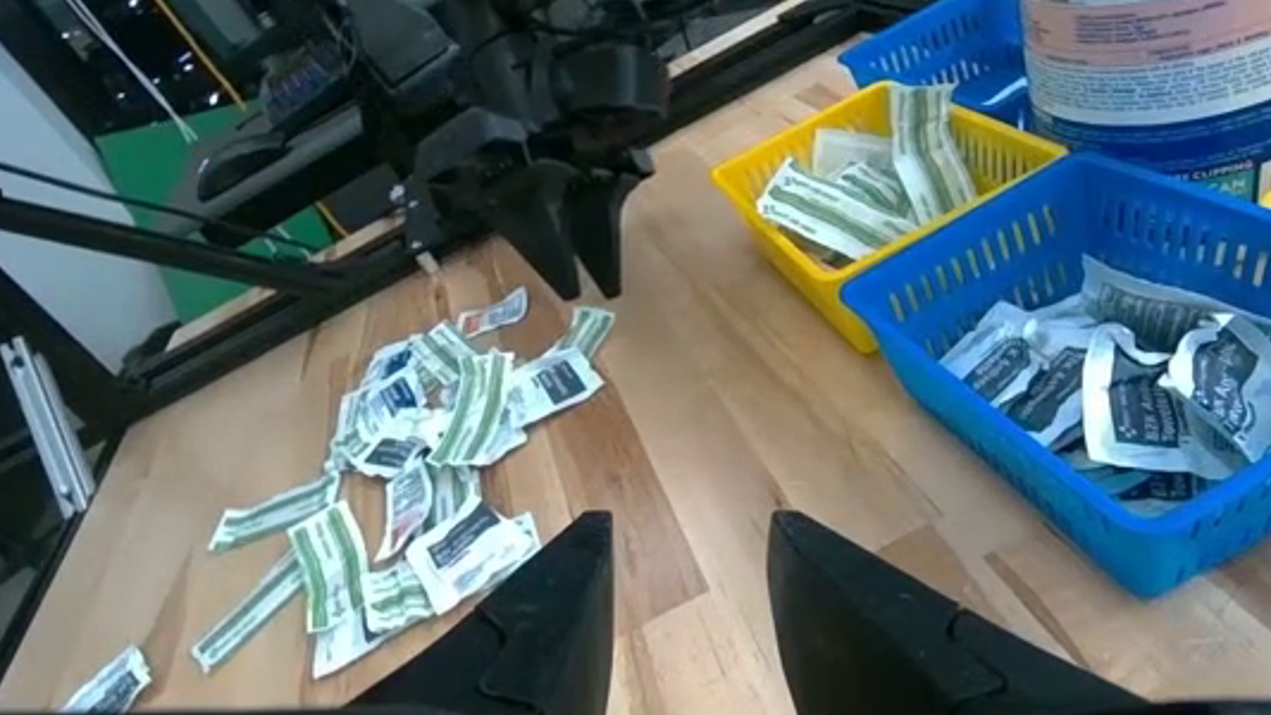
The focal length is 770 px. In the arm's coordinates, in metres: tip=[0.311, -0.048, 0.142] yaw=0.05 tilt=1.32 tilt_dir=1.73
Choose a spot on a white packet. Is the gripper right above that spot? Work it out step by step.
White packet: pixel (1262, 396)
Spot straight below the gripper: below the image
Offset right in the image ~ 0.142 m
Offset up in the image ~ 0.108 m
Image right, in the arm's axes = (cos(yaw), sin(yaw)) = (cos(0.05), sin(0.05)) = (0.999, 0.050)
Image up, in the arm's axes = (-sin(yaw), cos(yaw)) = (-0.050, 0.999)
Move = offset right * image right + offset up * image up = 0.142 * (0.999, 0.050) + 0.108 * (-0.050, 0.999) = (0.136, 0.115) m
New position = tip + move = (0.311, -0.048) + (0.136, 0.115) = (0.447, 0.067) m
Distance to move = sqrt(0.136**2 + 0.115**2) = 0.178 m
Lined up (within 0.02 m)? 0.178 >= 0.02, so no
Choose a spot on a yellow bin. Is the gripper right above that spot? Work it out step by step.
Yellow bin: pixel (1007, 153)
Spot straight below the gripper: below the image
Offset right in the image ~ 0.131 m
Offset up in the image ~ 0.262 m
Image right, in the arm's axes = (cos(yaw), sin(yaw)) = (cos(0.05), sin(0.05)) = (0.999, 0.050)
Image up, in the arm's axes = (-sin(yaw), cos(yaw)) = (-0.050, 0.999)
Move = offset right * image right + offset up * image up = 0.131 * (0.999, 0.050) + 0.262 * (-0.050, 0.999) = (0.118, 0.268) m
New position = tip + move = (0.311, -0.048) + (0.118, 0.268) = (0.429, 0.220) m
Distance to move = sqrt(0.118**2 + 0.268**2) = 0.293 m
Lined up (within 0.02 m)? 0.293 >= 0.02, so no
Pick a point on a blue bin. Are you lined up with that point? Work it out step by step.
Blue bin: pixel (1167, 229)
Spot straight below the gripper: below the image
Offset right in the image ~ 0.153 m
Offset up in the image ~ 0.178 m
Image right, in the arm's axes = (cos(yaw), sin(yaw)) = (cos(0.05), sin(0.05)) = (0.999, 0.050)
Image up, in the arm's axes = (-sin(yaw), cos(yaw)) = (-0.050, 0.999)
Move = offset right * image right + offset up * image up = 0.153 * (0.999, 0.050) + 0.178 * (-0.050, 0.999) = (0.144, 0.185) m
New position = tip + move = (0.311, -0.048) + (0.144, 0.185) = (0.455, 0.137) m
Distance to move = sqrt(0.144**2 + 0.185**2) = 0.234 m
Lined up (within 0.02 m)? 0.234 >= 0.02, so no
